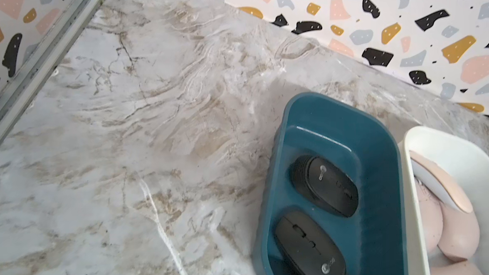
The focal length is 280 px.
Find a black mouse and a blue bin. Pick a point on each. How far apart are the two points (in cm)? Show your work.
Black mouse: at (320, 181), depth ≈ 35.6 cm
Blue bin: at (323, 127), depth ≈ 40.3 cm
Gap in the image plane ≈ 7.0 cm
Depth gap = 40.3 - 35.6 = 4.7 cm
Total distance = sqrt(gap in the image plane^2 + depth gap^2) = sqrt(7.0^2 + 4.7^2) = 8.4 cm
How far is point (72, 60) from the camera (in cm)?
36.6
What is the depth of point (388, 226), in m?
0.335
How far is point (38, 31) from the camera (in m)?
0.400
